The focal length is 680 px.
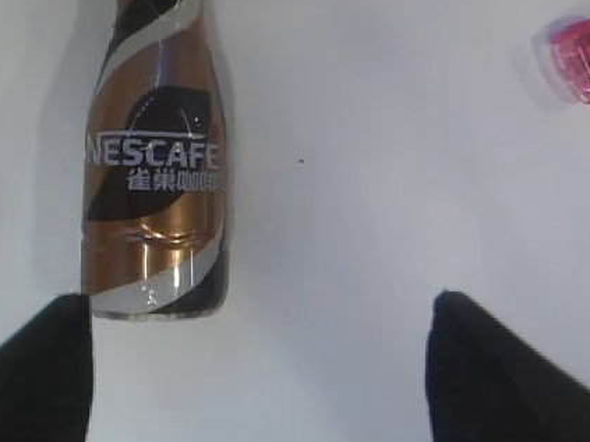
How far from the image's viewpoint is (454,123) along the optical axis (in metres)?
0.33

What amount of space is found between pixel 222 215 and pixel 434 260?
0.12 m

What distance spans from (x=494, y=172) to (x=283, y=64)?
11.4 centimetres

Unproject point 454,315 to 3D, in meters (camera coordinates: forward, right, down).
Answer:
(0.111, 0.025, 0.015)

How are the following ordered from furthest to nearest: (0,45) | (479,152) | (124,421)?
(479,152) → (124,421) → (0,45)

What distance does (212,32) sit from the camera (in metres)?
0.31

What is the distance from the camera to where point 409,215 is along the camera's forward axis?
1.082ft

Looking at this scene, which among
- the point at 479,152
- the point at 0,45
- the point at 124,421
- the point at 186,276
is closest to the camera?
the point at 186,276

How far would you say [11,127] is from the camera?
292 millimetres

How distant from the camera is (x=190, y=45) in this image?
26.1 cm

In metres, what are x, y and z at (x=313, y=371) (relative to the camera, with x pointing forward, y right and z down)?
(0.326, 0.008, 0.069)

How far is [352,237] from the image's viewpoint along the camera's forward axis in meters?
0.33

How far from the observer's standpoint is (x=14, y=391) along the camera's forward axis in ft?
0.28

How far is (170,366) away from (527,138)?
0.20m

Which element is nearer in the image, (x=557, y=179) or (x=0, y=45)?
(x=0, y=45)

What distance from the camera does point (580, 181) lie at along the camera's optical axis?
0.34 meters

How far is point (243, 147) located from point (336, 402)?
12.6 cm

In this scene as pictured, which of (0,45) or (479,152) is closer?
(0,45)

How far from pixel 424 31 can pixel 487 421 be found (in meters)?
0.26

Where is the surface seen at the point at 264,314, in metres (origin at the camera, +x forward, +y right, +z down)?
(0.320, -0.014, 0.043)

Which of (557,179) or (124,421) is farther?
(557,179)

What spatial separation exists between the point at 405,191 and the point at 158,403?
0.15m

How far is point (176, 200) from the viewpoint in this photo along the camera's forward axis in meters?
0.25
